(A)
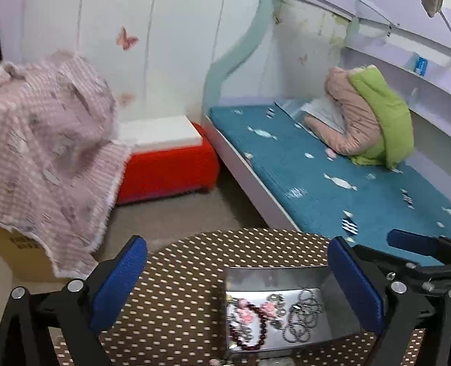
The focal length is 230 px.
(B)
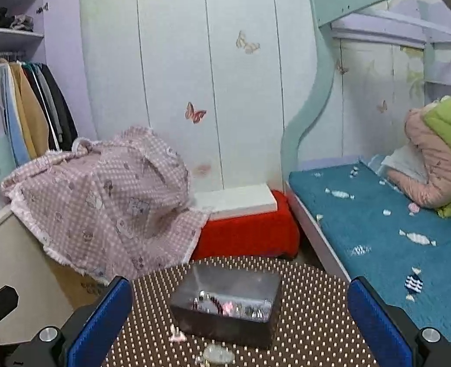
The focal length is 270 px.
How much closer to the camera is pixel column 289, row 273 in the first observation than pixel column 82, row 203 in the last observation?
61.2 centimetres
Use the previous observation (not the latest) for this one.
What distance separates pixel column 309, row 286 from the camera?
27.9 centimetres
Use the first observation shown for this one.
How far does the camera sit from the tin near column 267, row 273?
24.2 centimetres
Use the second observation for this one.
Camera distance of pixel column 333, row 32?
133.5 centimetres
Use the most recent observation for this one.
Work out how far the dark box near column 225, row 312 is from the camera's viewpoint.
31.0 centimetres
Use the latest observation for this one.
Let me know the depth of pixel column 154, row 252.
109.4 centimetres
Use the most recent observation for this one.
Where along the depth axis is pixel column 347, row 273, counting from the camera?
82.3 centimetres
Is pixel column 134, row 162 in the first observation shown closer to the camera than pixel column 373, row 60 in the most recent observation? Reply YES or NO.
YES
